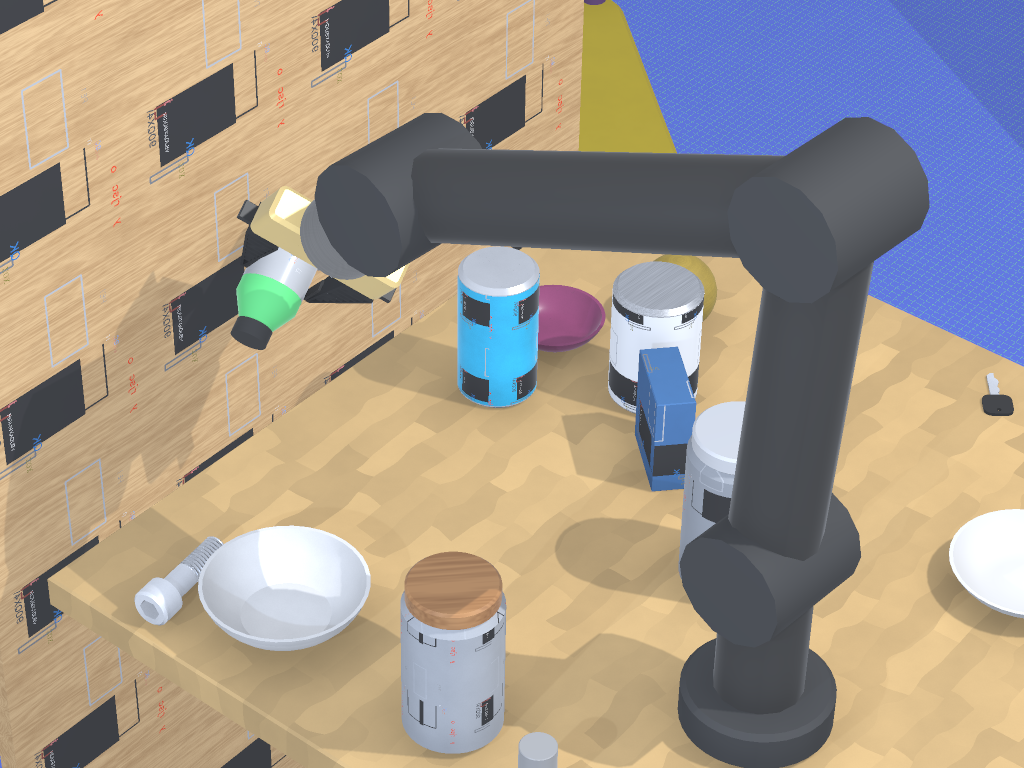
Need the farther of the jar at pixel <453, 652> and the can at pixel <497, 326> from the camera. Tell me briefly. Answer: Probably the can.
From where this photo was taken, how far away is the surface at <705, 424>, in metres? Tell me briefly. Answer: Close to 2.03 meters.
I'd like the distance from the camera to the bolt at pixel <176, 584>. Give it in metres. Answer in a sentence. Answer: I'd say 2.06 meters.
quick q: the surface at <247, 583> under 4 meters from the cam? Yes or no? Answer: Yes
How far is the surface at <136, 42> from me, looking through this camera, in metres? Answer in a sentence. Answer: The camera is 2.01 meters from the surface at <136, 42>.
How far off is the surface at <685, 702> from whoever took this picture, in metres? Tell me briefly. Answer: Approximately 1.96 meters.
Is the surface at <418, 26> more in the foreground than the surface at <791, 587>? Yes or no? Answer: No
